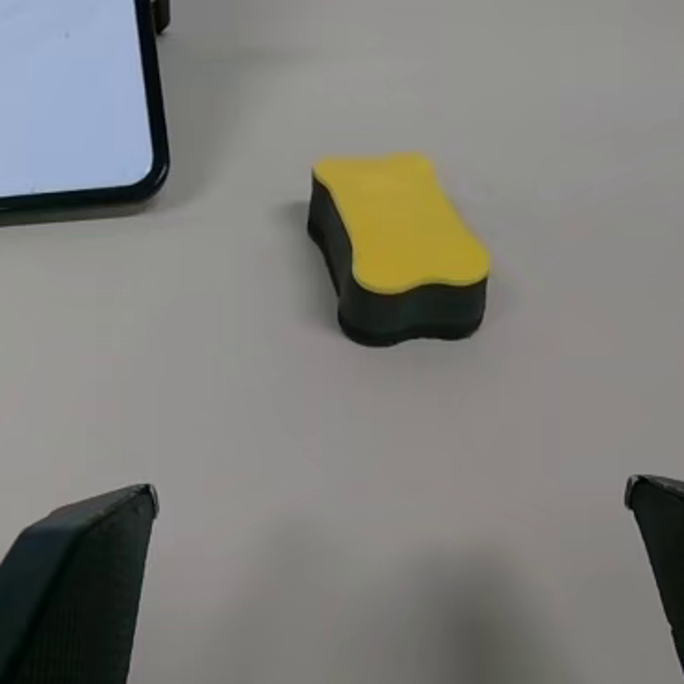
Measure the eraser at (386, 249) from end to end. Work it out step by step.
Physical size ≈ 4.4 cm
Edge pixels: (323, 253), (480, 244)
Size in pixels = √((480 - 323)² + (253 - 244)²) = 157 px
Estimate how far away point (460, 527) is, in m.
0.146
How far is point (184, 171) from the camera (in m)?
0.238
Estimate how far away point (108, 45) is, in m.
0.217
